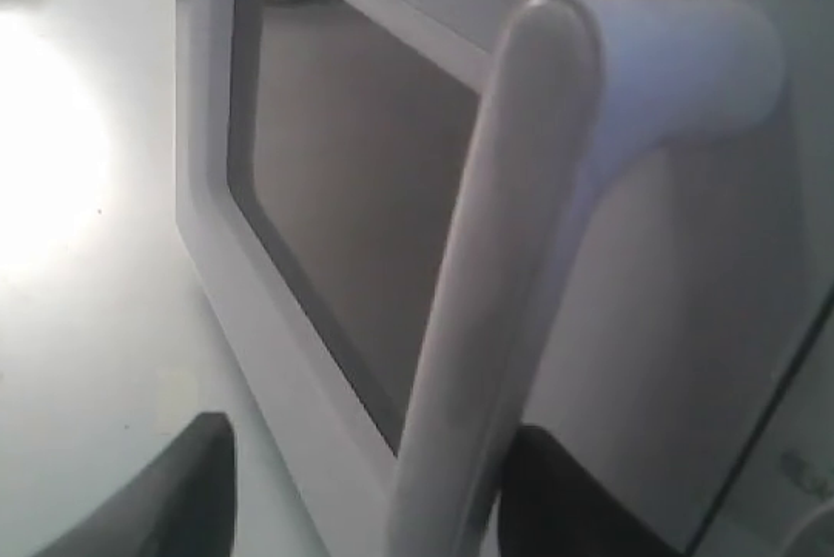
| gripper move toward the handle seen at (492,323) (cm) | 1.8 right; 2.9 up; 0.7 back |
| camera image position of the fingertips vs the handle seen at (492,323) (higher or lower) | lower |
